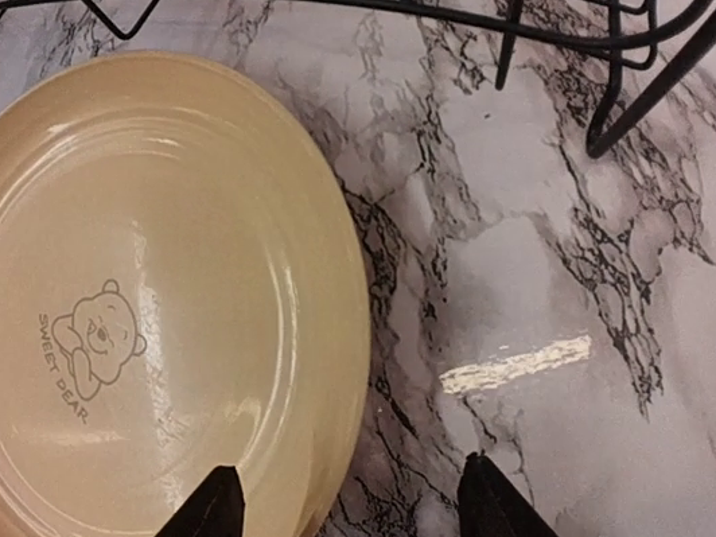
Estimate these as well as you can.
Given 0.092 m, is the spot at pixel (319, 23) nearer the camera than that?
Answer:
No.
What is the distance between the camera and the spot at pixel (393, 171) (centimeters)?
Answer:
14.8 cm.
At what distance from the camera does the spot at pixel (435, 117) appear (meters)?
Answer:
0.151 m.
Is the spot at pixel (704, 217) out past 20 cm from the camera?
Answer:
No.
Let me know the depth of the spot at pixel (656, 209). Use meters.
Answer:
0.135 m.
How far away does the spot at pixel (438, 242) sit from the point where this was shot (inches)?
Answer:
5.6 in.
